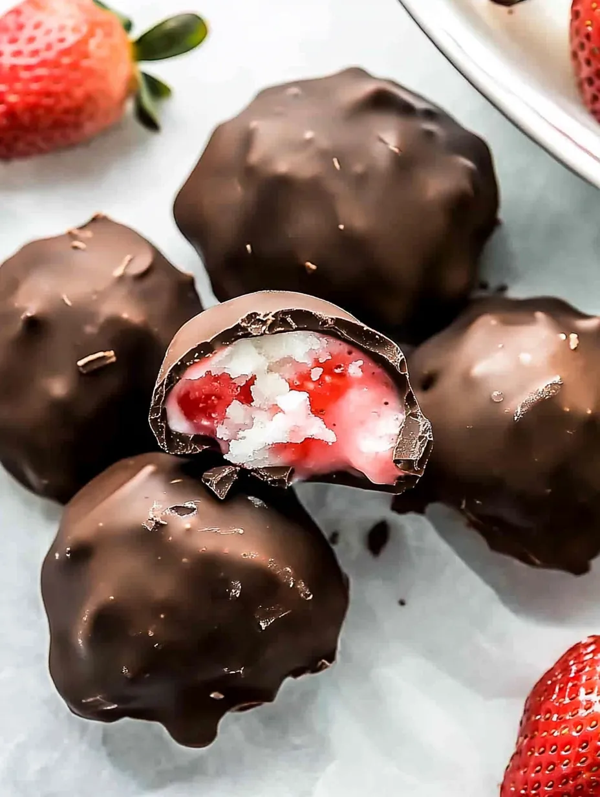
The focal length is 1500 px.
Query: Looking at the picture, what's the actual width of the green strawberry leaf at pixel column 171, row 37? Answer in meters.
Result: 0.005 m
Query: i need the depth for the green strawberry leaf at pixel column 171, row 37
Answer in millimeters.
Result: 222 mm
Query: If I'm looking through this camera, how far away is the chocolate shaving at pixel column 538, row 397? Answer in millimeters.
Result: 194 mm
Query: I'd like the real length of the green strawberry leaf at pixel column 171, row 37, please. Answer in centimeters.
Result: 1.1 cm
